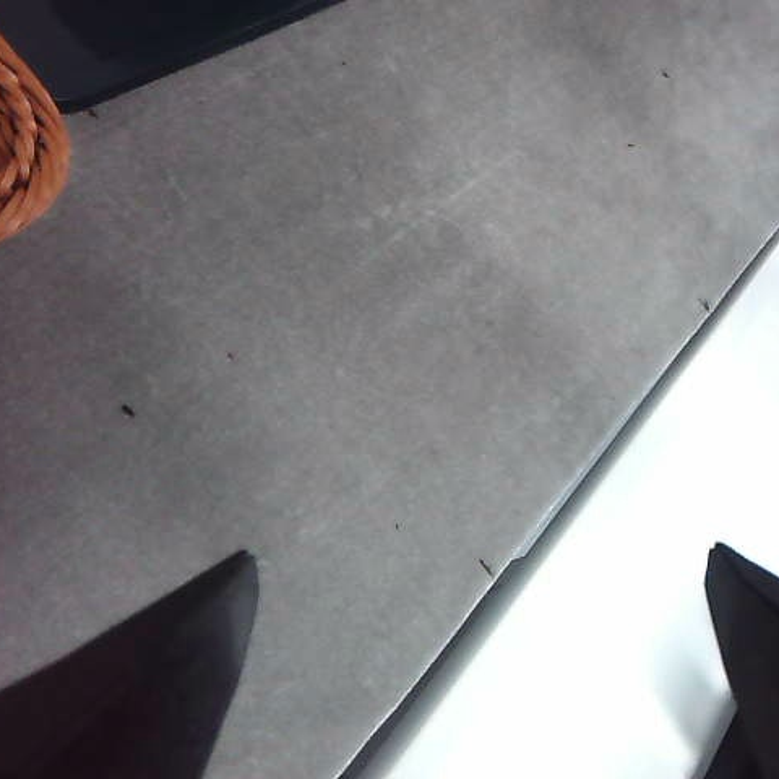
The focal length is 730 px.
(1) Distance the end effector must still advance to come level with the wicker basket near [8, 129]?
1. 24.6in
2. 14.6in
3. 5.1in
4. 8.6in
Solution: 3. 5.1in
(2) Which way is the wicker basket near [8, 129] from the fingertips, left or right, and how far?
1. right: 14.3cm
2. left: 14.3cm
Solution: 2. left: 14.3cm
